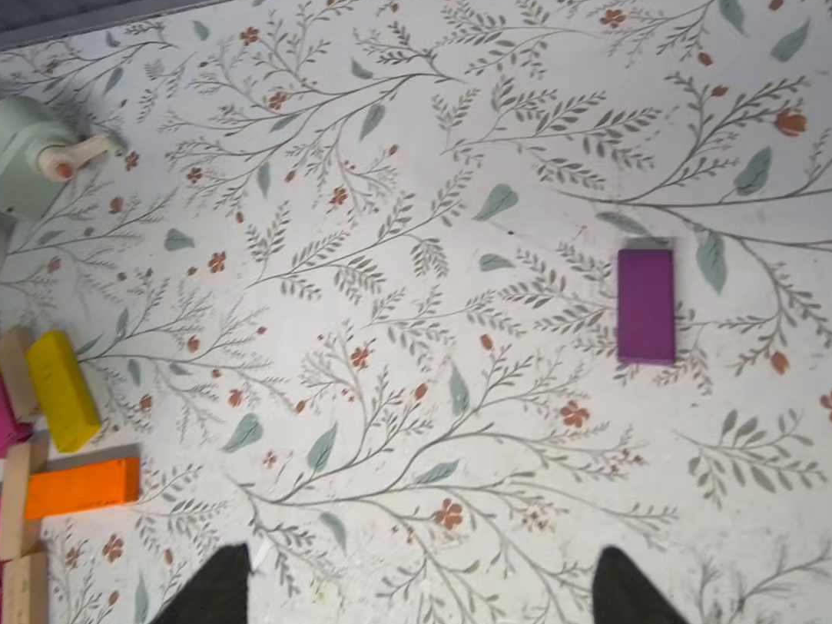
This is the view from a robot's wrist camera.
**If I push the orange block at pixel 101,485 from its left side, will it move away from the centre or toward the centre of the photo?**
Toward the centre.

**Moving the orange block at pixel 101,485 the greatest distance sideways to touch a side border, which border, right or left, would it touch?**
Right.

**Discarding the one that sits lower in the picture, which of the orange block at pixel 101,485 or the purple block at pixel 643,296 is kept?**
The purple block.

